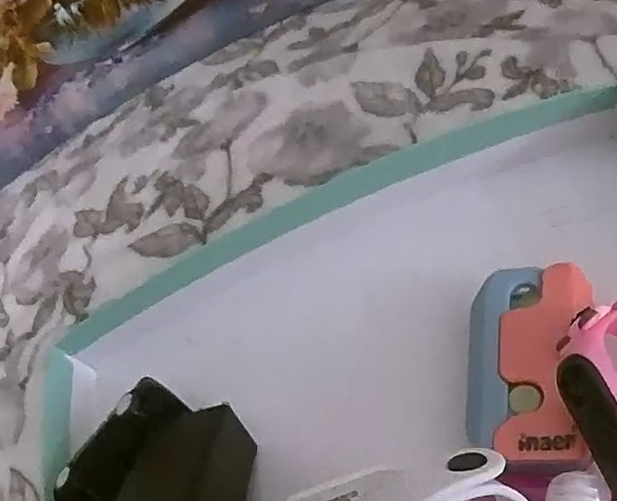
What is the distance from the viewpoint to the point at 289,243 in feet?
0.84

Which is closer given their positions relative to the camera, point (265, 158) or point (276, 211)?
point (276, 211)

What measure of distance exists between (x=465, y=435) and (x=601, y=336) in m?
0.06

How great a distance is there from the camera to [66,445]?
0.806 feet

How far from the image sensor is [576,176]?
22.2 centimetres

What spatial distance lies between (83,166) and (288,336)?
297 mm

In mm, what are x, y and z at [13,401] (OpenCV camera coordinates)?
(-191, 77, 321)

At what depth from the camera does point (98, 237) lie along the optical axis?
0.36m

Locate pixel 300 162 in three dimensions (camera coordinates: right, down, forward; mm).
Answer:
(-6, -48, 308)

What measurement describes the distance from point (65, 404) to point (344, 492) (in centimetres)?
17.7

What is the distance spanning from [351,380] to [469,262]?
6.6cm

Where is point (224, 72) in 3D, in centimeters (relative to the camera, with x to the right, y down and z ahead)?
(-6.8, -13.8, 42.2)

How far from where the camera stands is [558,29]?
29.7 centimetres

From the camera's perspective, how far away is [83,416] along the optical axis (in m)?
0.27

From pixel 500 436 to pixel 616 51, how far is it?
230mm

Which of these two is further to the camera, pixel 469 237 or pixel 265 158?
pixel 265 158

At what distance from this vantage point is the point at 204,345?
0.843 feet

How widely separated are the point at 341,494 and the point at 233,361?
11.0 centimetres

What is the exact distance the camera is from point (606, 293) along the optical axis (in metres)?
0.19

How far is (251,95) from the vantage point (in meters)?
0.38

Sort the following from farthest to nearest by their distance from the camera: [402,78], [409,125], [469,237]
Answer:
[402,78] → [409,125] → [469,237]

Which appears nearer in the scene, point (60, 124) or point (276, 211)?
point (276, 211)

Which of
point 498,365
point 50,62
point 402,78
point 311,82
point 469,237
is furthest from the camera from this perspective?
point 50,62
